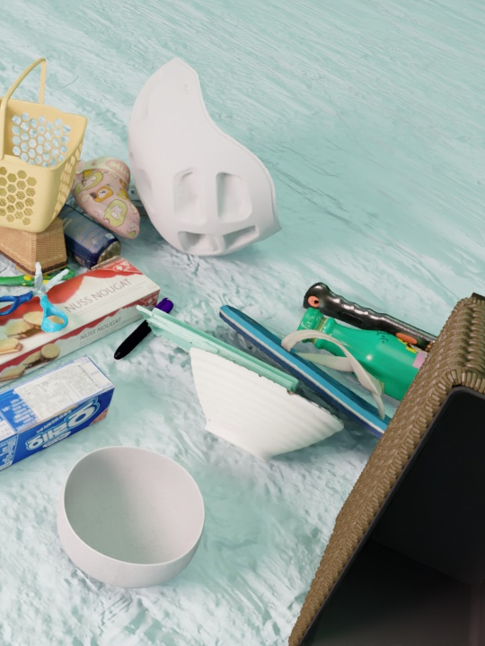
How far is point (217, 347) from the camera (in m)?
0.90
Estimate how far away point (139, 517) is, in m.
0.71
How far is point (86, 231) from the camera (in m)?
1.05
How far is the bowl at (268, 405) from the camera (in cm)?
85.7
